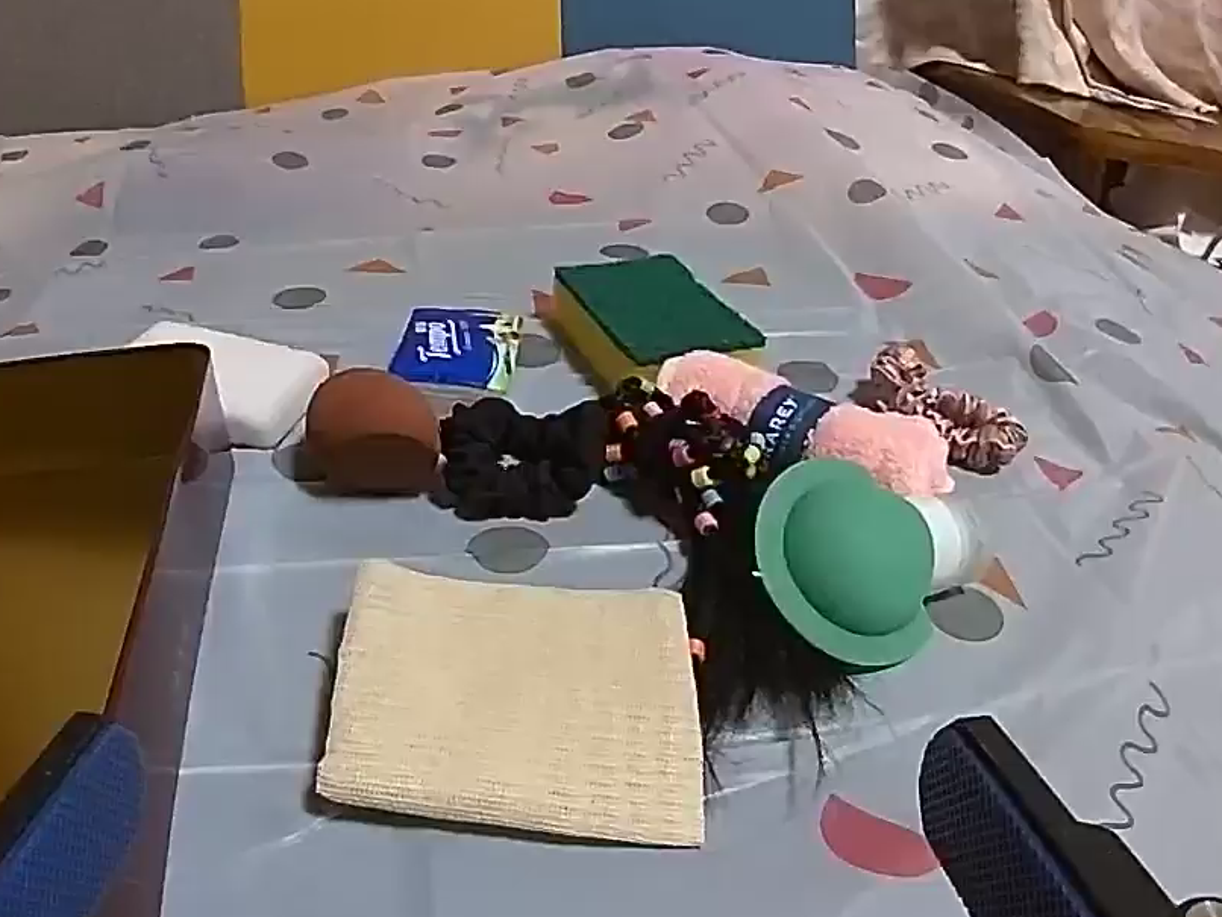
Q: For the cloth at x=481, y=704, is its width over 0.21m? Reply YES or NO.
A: NO.
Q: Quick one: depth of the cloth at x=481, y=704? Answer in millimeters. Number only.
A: 247
